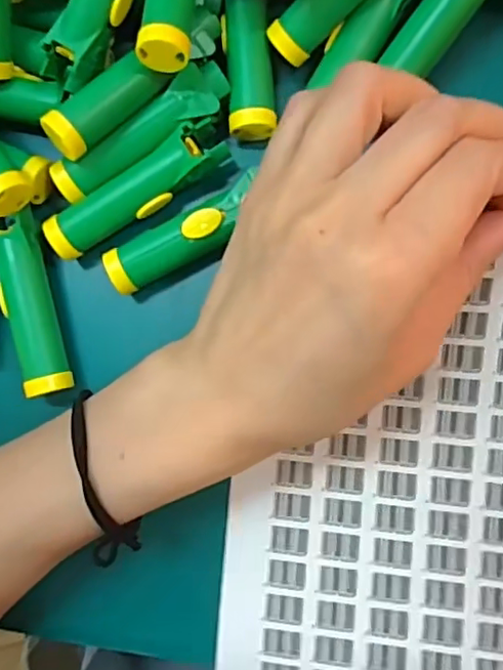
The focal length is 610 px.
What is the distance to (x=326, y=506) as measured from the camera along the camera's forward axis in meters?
0.243

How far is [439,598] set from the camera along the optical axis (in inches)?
9.27

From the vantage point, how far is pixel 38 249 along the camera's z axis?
0.247m

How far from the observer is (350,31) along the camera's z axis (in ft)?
0.783

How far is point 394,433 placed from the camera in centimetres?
23.8

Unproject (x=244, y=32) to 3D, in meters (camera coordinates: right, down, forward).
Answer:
(-0.003, -0.121, 0.241)

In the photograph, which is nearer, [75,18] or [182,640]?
[75,18]

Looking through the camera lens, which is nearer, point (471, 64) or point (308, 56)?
point (308, 56)

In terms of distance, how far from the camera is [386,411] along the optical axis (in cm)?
23.8

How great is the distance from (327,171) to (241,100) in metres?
0.084

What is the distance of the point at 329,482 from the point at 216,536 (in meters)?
0.050

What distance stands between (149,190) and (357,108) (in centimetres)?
10.0

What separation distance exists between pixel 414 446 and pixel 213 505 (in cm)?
8.2

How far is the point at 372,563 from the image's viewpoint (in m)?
0.239

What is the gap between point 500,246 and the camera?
19.5cm

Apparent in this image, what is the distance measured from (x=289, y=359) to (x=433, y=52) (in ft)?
0.456

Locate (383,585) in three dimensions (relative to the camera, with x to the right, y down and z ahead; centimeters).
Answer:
(5.0, 9.5, 23.8)

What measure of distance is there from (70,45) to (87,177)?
0.160ft

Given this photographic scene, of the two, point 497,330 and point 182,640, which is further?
point 182,640

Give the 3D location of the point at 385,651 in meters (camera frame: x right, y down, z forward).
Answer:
(0.051, 0.119, 0.236)

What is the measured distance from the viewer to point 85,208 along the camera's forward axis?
0.244 metres
